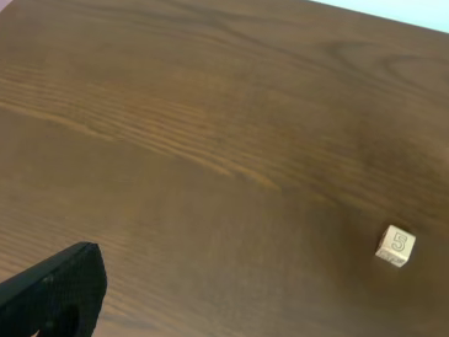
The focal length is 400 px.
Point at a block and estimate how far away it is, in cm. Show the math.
Location: (395, 247)
Endpoints: (388, 260), (403, 231)
Apparent size = √((403 − 388)² + (260 − 231)²) = 33 px
Physical size ≈ 3.6 cm
Distance = focal length × physical size ÷ apparent size = 400 × 3.6 ÷ 33 = 43.6 cm
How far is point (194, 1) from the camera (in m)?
0.67
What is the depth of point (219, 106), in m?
0.55
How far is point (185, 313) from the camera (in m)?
0.41
